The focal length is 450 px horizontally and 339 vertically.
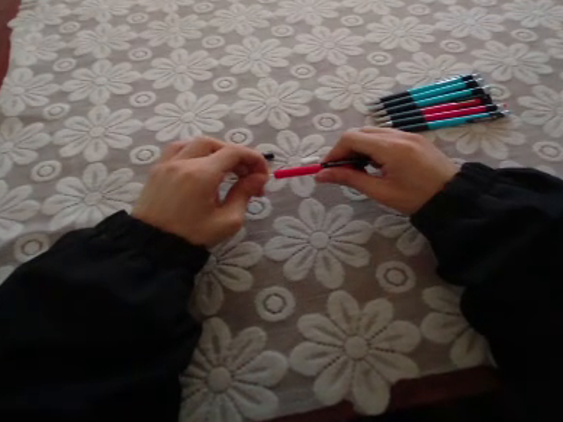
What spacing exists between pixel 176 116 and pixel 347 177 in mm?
221

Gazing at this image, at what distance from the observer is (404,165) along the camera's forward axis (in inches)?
13.51

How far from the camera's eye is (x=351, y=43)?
505 mm

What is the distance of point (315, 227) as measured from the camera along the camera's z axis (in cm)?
41.5

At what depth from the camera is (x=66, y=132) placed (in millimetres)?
483

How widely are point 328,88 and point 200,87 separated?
150mm

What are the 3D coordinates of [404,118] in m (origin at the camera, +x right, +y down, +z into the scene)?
(0.126, -0.118, 0.443)

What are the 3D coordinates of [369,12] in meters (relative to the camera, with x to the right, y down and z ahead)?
(0.120, -0.341, 0.532)

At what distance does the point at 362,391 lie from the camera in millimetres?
368

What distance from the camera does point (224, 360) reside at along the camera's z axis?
15.12 inches

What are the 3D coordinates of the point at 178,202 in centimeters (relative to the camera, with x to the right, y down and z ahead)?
(-7.6, -0.9, 35.4)

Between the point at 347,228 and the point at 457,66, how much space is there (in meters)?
0.278

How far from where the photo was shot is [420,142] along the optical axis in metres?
0.356

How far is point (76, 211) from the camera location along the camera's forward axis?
0.443 meters

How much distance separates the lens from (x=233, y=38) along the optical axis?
53.0 centimetres
